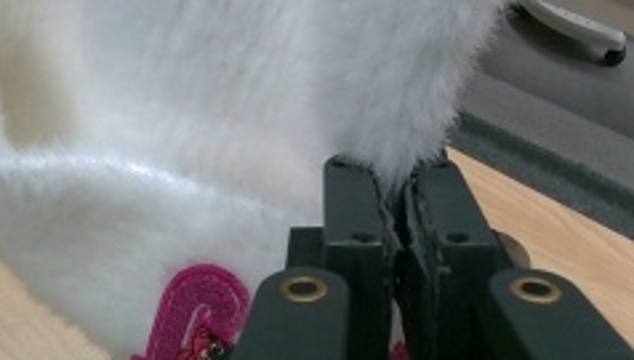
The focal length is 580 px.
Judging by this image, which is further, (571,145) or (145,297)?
(571,145)

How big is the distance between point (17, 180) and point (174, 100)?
0.042 metres

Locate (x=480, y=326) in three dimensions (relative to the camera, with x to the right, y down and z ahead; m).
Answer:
(0.021, 0.019, 0.076)

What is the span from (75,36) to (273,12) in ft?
0.253

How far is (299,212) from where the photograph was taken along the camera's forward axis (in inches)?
5.40

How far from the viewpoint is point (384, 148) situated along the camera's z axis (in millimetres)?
105

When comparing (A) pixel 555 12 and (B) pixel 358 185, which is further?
(A) pixel 555 12

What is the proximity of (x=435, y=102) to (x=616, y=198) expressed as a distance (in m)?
1.417

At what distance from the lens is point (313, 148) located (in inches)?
4.73

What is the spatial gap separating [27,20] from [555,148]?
57.20 inches

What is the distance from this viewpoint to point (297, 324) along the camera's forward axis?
0.064 meters

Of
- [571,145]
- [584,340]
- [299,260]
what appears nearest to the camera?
[584,340]

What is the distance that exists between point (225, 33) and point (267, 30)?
0.015 m

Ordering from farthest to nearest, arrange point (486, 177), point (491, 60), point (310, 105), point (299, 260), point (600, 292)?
point (491, 60) → point (486, 177) → point (600, 292) → point (310, 105) → point (299, 260)

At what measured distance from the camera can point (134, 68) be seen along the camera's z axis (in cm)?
15.6

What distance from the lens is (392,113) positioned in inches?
3.94

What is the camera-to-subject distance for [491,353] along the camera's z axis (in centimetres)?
7.3

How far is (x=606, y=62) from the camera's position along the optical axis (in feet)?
5.740

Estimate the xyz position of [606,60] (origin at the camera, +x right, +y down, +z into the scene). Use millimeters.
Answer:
(898, -373, 1749)

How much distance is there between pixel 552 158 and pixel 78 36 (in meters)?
1.415

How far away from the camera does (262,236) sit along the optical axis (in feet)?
0.483

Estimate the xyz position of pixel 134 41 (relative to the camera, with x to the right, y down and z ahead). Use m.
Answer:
(-0.047, -0.036, 0.150)
